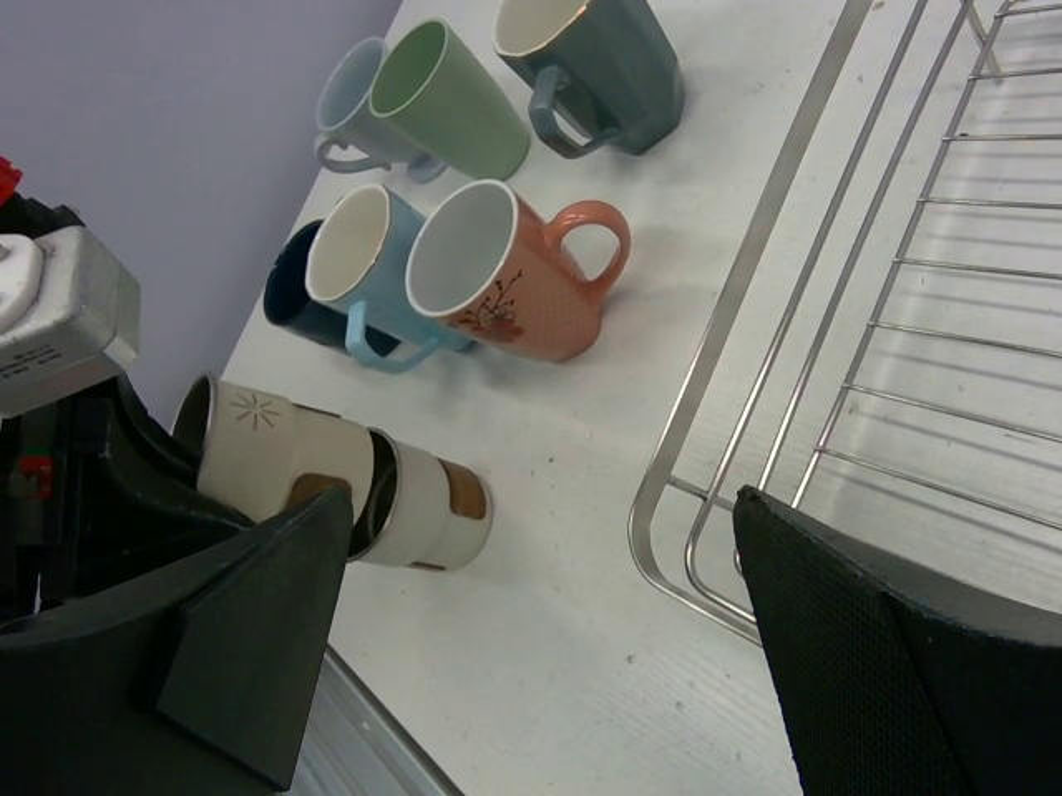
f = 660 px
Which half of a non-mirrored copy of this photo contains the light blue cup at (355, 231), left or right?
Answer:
left
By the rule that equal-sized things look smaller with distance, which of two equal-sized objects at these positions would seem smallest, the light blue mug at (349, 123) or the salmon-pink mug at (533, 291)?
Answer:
the light blue mug
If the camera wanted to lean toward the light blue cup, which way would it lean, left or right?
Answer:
left
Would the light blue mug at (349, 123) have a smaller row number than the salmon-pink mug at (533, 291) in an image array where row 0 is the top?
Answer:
yes
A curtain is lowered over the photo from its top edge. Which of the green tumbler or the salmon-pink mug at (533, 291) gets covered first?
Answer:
the green tumbler
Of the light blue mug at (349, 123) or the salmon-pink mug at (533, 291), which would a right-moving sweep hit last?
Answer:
the salmon-pink mug
